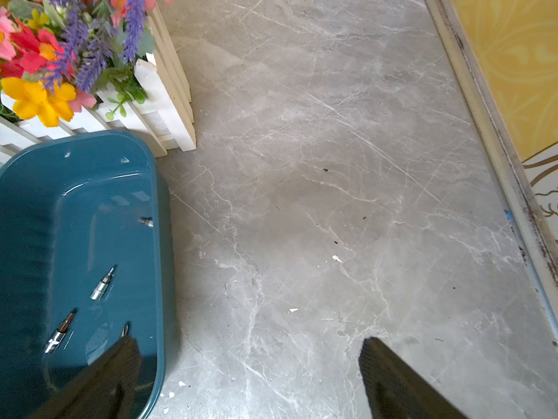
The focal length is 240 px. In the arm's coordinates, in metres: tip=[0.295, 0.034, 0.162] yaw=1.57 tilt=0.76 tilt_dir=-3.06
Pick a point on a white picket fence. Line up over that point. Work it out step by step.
White picket fence: pixel (158, 120)
Going straight down, the gripper lands at: (258, 313)
Error right in the picture ≈ -0.100 m
Error up in the picture ≈ 0.176 m
Picture right, in the arm's axes = (cos(yaw), sin(yaw)) = (cos(1.57), sin(1.57)) = (0.001, 1.000)
Picture up, in the arm's axes = (-sin(yaw), cos(yaw)) = (-1.000, 0.001)
Move = error right · picture right + error up · picture up = -0.100 · (0.001, 1.000) + 0.176 · (-1.000, 0.001) = (-0.176, -0.100) m
Target = tip + move = (0.295, 0.034) + (-0.176, -0.100) = (0.119, -0.066) m
Length of the move = √((-0.176)² + (-0.100)²) = 0.202 m
Lined up to begin with (within 0.02 m)? 0.202 ≥ 0.02, so no
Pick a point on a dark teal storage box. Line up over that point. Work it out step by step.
Dark teal storage box: pixel (74, 190)
Going straight down, the gripper lands at: (258, 313)
Error right in the picture ≈ -0.223 m
Error up in the picture ≈ 0.126 m
Picture right, in the arm's axes = (cos(yaw), sin(yaw)) = (cos(1.57), sin(1.57)) = (0.001, 1.000)
Picture up, in the arm's axes = (-sin(yaw), cos(yaw)) = (-1.000, 0.001)
Move = error right · picture right + error up · picture up = -0.223 · (0.001, 1.000) + 0.126 · (-1.000, 0.001) = (-0.126, -0.223) m
Target = tip + move = (0.295, 0.034) + (-0.126, -0.223) = (0.169, -0.189) m
Length of the move = √((-0.126)² + (-0.223)²) = 0.256 m
Lined up to begin with (within 0.02 m)? 0.256 ≥ 0.02, so no
